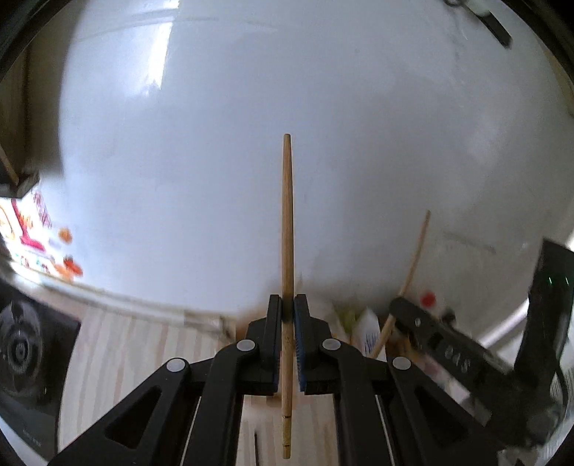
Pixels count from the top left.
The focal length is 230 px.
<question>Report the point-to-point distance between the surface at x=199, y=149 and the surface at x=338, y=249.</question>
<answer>About 8.3 inches</answer>
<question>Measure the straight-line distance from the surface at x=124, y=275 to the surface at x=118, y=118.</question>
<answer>About 10.7 inches</answer>
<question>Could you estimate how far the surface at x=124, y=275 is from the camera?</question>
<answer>About 12.6 inches</answer>
